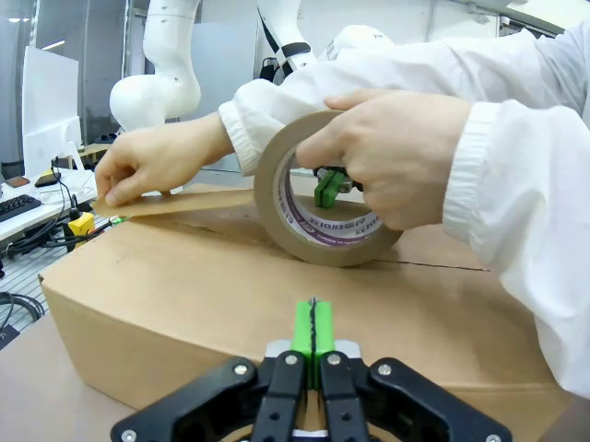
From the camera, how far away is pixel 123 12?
2653 mm

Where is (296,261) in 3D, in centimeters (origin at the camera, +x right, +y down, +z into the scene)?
(0.1, 2.3, 23.3)

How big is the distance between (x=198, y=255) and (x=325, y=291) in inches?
3.76

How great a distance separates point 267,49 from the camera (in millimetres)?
3637

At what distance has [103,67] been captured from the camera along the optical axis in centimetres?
266.7

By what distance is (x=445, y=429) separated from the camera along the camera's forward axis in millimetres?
73

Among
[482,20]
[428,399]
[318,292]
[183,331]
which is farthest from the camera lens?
[482,20]

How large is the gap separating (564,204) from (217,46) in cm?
424.9

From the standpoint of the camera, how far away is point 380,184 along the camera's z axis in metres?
0.18

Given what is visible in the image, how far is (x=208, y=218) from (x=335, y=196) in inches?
5.22

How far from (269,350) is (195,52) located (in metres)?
4.37

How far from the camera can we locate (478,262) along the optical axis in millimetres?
239

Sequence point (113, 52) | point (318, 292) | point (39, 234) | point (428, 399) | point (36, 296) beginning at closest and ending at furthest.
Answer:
point (428, 399), point (318, 292), point (36, 296), point (39, 234), point (113, 52)

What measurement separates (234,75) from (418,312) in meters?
4.06

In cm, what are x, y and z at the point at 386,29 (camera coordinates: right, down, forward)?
(112.2, -245.0, 339.4)

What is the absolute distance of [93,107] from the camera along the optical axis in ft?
8.83

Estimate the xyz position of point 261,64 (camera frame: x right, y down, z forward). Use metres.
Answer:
(-0.413, -2.020, 3.685)

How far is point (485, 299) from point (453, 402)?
0.14 m

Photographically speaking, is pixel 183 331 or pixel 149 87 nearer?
pixel 183 331

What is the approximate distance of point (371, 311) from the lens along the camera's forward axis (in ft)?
0.59

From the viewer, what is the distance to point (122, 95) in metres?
0.56

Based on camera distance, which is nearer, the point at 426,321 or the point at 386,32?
the point at 426,321
